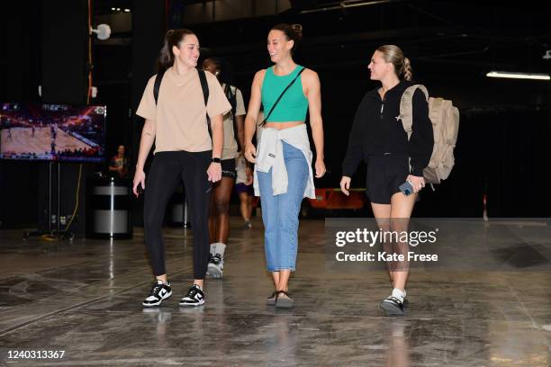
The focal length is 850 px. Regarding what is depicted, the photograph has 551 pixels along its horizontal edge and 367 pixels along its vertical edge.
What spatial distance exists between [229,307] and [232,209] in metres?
17.0

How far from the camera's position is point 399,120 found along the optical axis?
16.2ft

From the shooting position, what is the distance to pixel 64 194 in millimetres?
11258

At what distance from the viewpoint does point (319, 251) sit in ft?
30.8

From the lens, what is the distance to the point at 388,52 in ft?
16.7

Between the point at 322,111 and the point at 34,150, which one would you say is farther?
the point at 322,111

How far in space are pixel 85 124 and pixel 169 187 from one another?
579 centimetres

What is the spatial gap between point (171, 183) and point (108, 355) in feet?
5.19

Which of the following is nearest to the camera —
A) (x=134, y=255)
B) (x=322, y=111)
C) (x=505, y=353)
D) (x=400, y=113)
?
(x=505, y=353)

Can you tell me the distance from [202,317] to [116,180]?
21.1ft

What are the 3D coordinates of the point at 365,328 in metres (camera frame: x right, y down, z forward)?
(0.46, 0.75, 4.38)

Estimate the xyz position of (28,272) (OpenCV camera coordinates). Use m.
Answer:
(-2.04, 0.73, 7.00)

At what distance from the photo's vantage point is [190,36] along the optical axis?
5.14 m

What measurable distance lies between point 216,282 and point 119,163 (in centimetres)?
1297

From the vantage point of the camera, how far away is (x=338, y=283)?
6.32 metres

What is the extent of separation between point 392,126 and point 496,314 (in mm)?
1243

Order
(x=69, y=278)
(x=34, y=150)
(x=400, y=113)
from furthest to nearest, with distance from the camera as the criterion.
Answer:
(x=34, y=150) > (x=69, y=278) > (x=400, y=113)

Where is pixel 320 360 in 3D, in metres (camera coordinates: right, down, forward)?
(0.19, 0.75, 3.60)

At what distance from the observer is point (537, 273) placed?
7.19 m

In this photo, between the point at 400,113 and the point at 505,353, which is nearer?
the point at 505,353

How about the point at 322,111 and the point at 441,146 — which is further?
the point at 322,111

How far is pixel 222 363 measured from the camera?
11.5 feet

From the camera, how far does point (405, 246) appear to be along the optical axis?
500 cm
